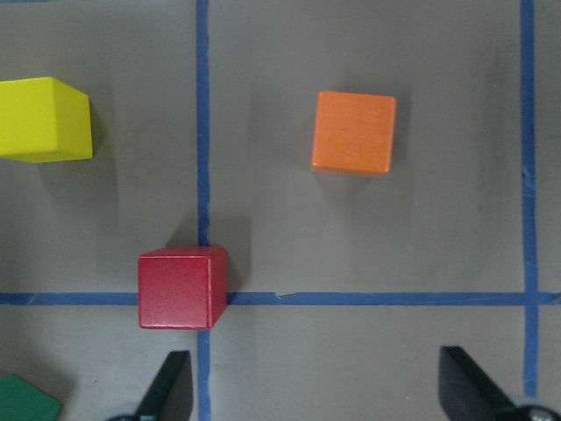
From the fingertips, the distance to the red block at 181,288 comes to 0.11 metres.
